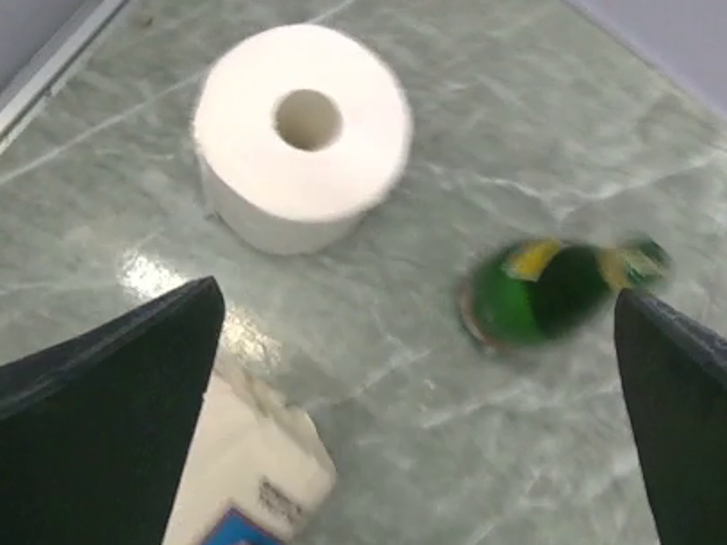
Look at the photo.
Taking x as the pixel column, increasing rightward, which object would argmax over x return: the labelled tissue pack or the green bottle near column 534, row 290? The green bottle.
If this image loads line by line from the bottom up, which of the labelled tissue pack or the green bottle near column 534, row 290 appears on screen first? The labelled tissue pack.
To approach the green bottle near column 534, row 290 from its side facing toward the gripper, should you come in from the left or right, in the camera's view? Left.
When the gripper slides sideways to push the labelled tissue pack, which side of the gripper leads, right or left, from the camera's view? Left.
